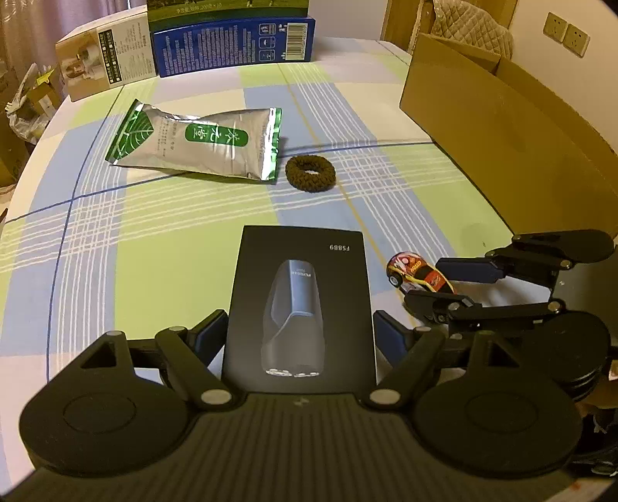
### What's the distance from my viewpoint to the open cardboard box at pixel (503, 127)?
about 22.7 cm

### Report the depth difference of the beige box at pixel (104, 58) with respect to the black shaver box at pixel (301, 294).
about 18.5 cm

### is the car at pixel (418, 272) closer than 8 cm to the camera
nope

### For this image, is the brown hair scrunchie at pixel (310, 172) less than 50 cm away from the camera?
yep

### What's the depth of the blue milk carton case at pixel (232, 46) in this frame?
about 39.5 cm

